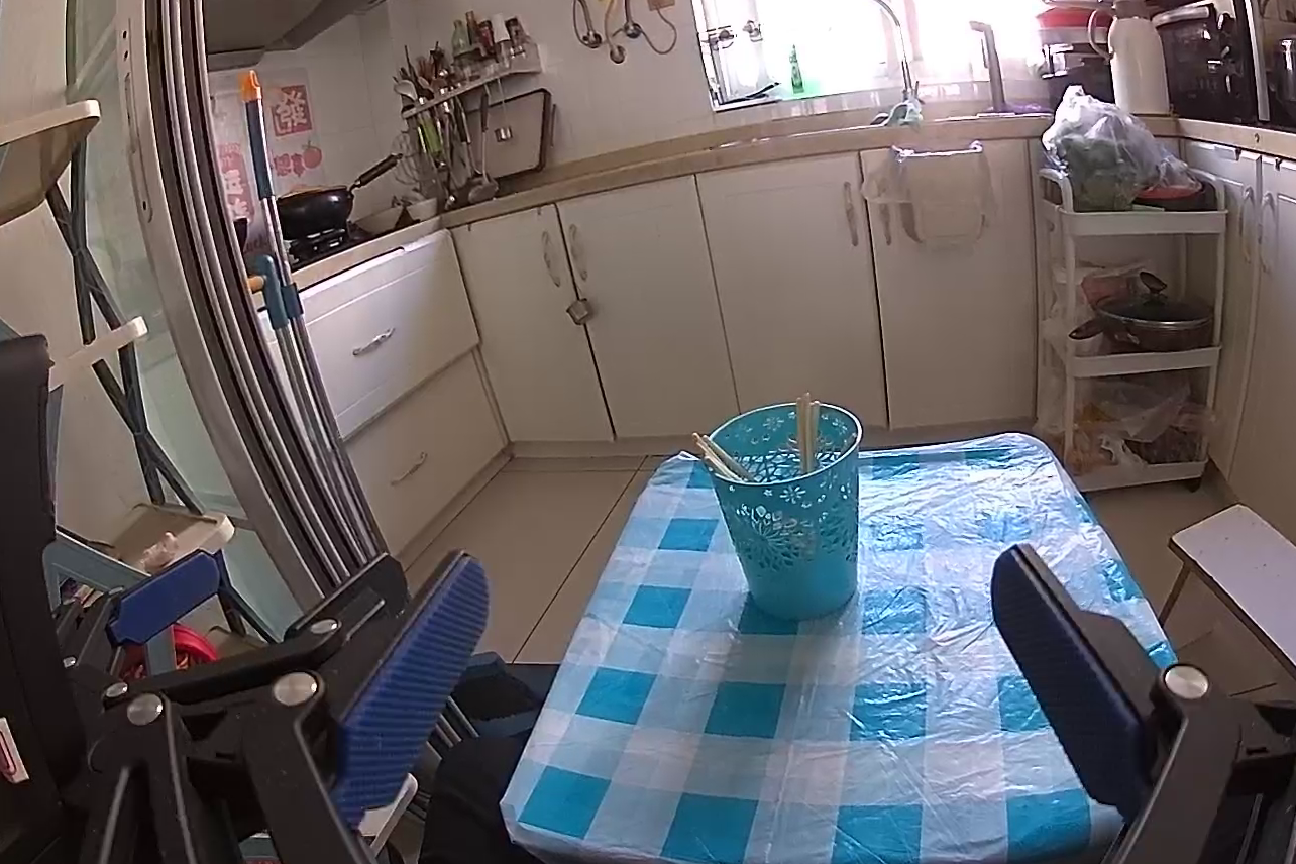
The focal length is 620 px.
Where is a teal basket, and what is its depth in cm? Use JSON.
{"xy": [793, 525], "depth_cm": 47.2}
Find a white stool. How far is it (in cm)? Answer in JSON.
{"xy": [1231, 565], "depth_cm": 60.6}
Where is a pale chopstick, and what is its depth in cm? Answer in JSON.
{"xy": [716, 456], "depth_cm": 51.0}
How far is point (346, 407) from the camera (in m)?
1.159
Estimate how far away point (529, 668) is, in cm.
101.8
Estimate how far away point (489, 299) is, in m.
1.597
